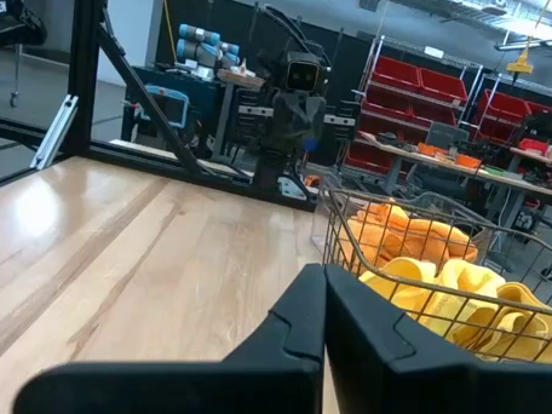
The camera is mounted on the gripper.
How far away does the spot at (104, 281) sit from the point where this was shot?

roughly 0.392 m

I'd like the distance from the camera to the spot at (545, 113).

roughly 3.732 m

For this image, is the camera closer to the spot at (108, 249) or not, when compared with the spot at (379, 161)? Return a boolean.

true

